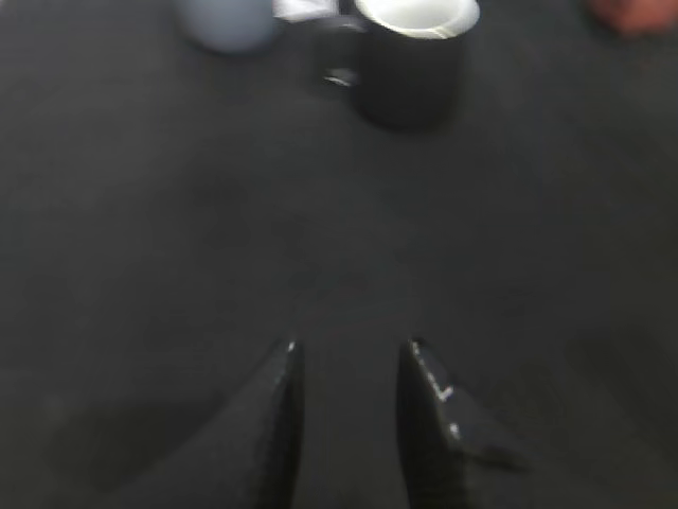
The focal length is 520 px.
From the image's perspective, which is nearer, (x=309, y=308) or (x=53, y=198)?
(x=309, y=308)

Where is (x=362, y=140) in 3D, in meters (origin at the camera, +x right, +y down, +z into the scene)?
(0.019, -0.077, 0.417)

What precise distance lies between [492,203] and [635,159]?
0.13 meters

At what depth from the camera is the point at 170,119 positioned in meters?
0.43

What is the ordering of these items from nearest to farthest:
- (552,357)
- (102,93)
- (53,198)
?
(552,357) → (53,198) → (102,93)

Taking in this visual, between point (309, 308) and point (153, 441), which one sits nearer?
point (153, 441)

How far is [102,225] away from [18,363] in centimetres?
10.2

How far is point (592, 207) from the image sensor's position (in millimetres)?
379

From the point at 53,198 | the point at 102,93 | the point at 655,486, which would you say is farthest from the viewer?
the point at 102,93

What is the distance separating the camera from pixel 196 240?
0.35 meters

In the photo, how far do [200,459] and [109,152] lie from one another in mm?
382

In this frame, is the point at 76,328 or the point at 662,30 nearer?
the point at 76,328

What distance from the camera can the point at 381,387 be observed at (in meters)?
0.29

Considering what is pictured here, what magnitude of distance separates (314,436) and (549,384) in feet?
0.44

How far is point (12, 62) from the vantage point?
470 millimetres

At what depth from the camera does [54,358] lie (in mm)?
300

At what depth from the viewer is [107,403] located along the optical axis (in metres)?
0.28

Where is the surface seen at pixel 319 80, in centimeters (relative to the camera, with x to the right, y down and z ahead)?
(-1.8, -13.9, 46.3)

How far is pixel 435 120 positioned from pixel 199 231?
213mm

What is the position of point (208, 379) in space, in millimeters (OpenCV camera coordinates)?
(-74, 80, 294)

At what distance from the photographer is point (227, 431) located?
74mm

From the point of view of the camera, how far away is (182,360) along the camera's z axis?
0.987ft

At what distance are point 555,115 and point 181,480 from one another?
1.467 feet
